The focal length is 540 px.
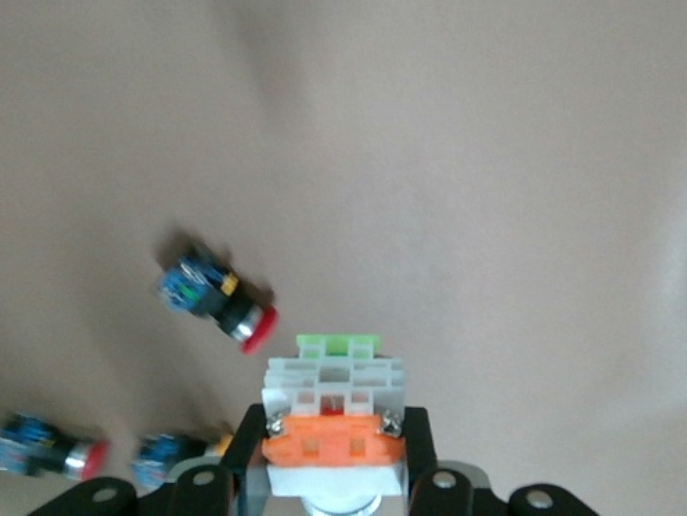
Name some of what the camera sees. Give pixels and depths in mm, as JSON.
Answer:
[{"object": "white-bodied button", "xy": [335, 433], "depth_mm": 134}]

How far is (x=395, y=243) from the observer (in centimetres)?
36.9

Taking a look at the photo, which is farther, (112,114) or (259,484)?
(112,114)

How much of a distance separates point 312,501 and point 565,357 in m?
0.32

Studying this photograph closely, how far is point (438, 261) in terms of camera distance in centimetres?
37.6

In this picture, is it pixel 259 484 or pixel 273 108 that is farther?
pixel 273 108

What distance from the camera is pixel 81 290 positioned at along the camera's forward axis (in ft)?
1.27

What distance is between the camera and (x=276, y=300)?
39.2cm

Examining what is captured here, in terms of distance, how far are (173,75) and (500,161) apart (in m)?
0.21

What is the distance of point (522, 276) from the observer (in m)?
0.38

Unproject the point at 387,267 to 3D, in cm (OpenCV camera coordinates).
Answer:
(3.1, 0.6, 37.9)

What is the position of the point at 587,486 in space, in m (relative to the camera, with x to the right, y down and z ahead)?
(0.232, 0.216, 0.494)

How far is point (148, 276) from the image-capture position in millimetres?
382

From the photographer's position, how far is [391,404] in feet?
0.45

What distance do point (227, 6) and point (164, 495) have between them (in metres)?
0.26

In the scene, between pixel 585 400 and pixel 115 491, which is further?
pixel 585 400

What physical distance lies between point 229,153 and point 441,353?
0.22m

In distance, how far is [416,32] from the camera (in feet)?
0.99
